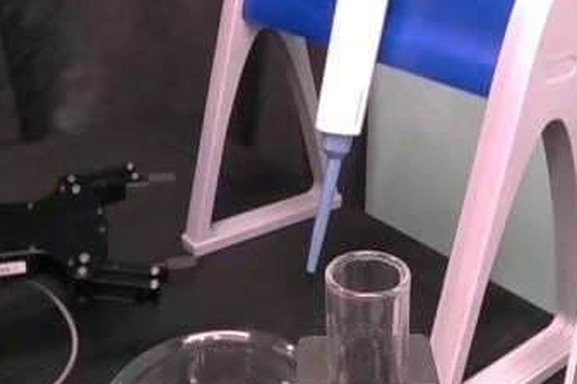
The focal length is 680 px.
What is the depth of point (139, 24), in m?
0.850
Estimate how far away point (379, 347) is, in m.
0.139
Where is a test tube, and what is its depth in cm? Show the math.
Pixel: (365, 282)
Edges: (329, 372), (404, 372)
Span in pixels = 404 - 329 = 75 px
True span ≈ 1.6 cm
Depth = focal length · true span / span in pixels = 680 · 1.6 / 75 = 14.5 cm
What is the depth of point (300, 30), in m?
0.488
